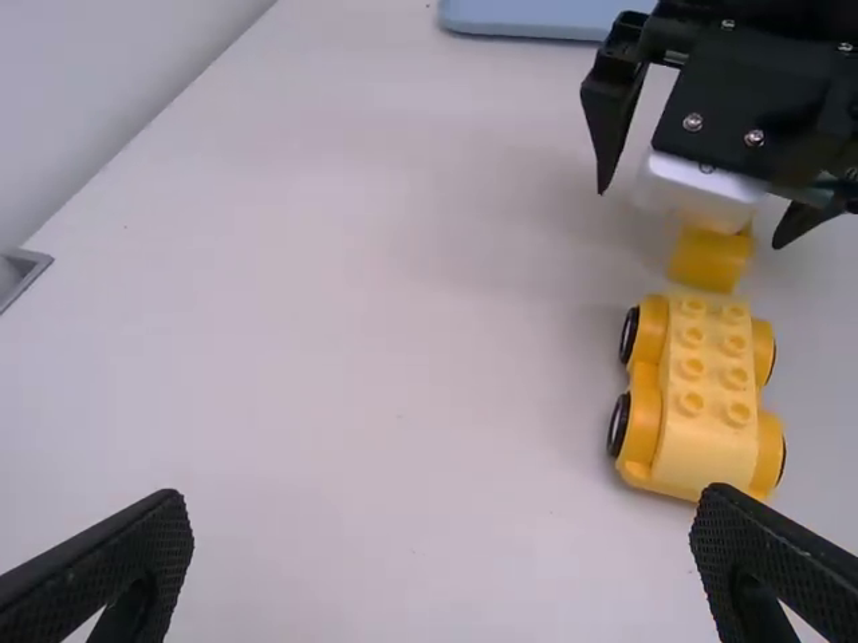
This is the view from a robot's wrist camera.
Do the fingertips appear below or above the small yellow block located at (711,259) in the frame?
In the frame, the fingertips are below the small yellow block located at (711,259).
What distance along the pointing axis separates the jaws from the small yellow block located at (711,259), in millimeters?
185 millimeters from the fingertips.
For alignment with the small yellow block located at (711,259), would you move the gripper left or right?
Confirmed: right.
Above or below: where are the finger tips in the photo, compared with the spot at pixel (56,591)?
The finger tips appear above the spot at pixel (56,591) in the photo.
